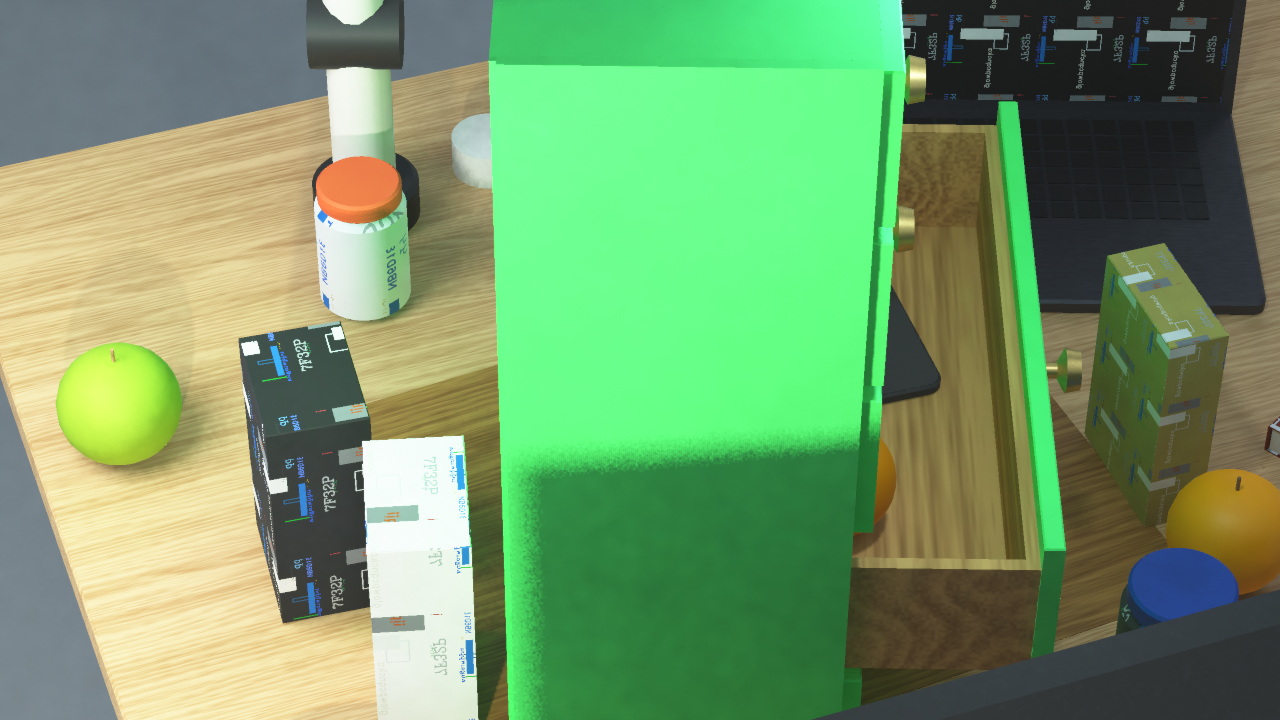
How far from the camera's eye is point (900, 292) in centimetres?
219.5

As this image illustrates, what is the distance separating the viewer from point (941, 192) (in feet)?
7.298

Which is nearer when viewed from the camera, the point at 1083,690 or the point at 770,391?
the point at 1083,690

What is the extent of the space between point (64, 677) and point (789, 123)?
1863 mm

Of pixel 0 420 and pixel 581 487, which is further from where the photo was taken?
pixel 0 420

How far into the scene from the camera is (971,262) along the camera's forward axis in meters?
2.218

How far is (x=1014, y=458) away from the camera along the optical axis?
1979 mm

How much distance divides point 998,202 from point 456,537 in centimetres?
42.4

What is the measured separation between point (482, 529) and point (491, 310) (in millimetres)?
213

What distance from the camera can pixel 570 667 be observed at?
194.3 cm

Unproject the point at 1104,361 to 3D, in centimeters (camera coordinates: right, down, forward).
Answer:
(30.0, 0.1, 221.1)

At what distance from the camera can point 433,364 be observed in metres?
2.321

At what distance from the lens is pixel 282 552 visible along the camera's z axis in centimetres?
209.9

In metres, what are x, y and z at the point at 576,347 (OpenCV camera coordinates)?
(-0.033, -0.006, 1.778)

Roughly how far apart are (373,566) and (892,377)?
36.6cm

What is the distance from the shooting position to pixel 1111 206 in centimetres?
242.7

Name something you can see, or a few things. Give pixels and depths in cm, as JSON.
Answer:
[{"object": "jar", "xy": [362, 238], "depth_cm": 229.6}]
